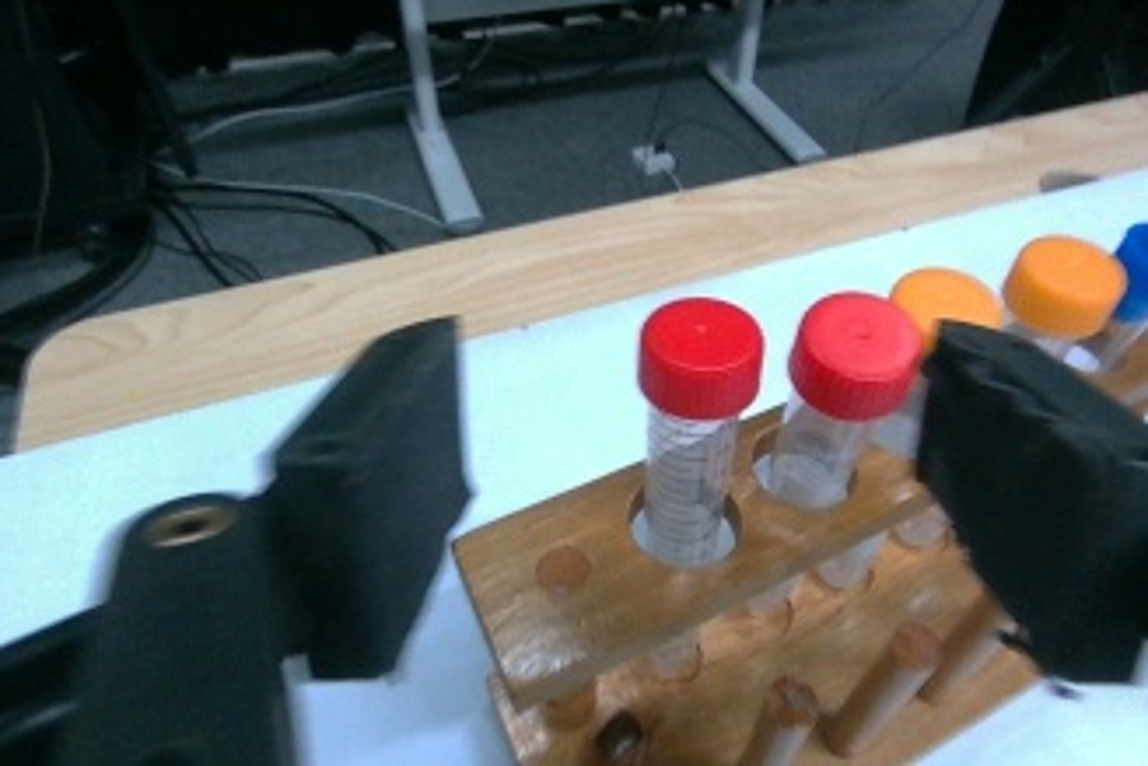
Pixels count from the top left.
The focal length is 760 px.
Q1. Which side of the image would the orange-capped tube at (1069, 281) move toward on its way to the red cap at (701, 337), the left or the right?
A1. left

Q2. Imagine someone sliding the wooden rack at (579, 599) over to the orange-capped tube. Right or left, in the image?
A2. right

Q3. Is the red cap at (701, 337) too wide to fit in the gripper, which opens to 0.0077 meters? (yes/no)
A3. yes

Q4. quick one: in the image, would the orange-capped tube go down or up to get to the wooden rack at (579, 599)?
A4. down

